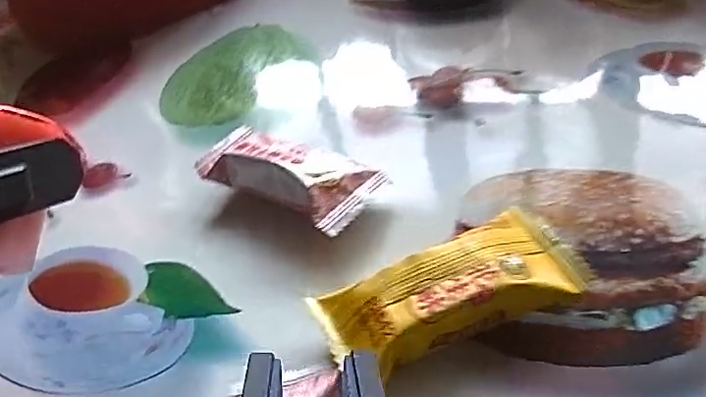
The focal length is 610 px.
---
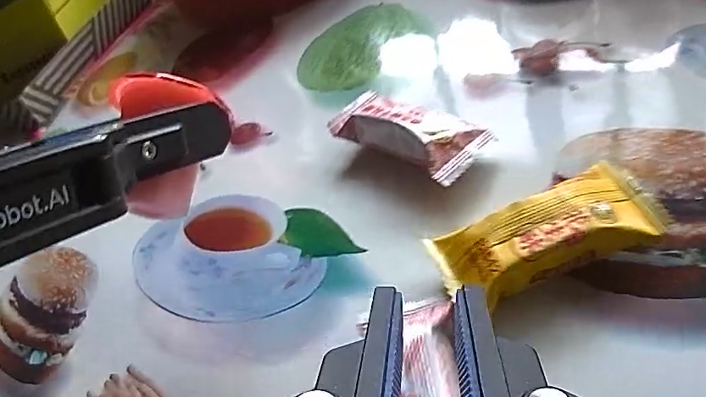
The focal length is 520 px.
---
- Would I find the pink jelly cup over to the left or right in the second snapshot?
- left
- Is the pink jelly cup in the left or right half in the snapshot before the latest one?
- left
